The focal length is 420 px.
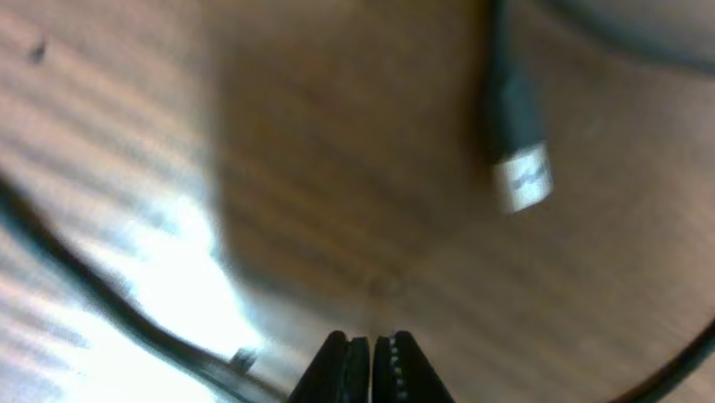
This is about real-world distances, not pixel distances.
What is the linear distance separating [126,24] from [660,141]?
0.458 feet

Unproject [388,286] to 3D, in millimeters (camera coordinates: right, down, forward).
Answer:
(9, 23, 116)

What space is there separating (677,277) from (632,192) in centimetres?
3.5

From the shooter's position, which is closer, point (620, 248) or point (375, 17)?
point (375, 17)

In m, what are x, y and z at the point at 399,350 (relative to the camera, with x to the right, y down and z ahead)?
(0.008, 0.029, 0.081)

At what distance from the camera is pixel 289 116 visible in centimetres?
10.2

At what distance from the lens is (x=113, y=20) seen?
9.2cm

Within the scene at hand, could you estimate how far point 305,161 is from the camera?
0.105 metres

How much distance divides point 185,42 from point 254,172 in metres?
0.032

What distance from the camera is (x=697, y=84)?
11.4 cm

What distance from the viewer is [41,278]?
0.103 metres

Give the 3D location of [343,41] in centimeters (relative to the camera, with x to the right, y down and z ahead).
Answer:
(-0.3, -3.7, 9.9)

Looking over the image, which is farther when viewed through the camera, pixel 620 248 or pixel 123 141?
pixel 620 248

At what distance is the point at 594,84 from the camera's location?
0.110 m

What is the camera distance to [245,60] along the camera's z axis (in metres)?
0.098

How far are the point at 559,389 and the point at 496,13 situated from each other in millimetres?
115

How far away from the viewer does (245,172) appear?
4.08 inches

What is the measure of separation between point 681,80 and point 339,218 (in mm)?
101

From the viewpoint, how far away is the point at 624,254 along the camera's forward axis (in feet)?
0.406

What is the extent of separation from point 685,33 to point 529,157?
2.17 inches
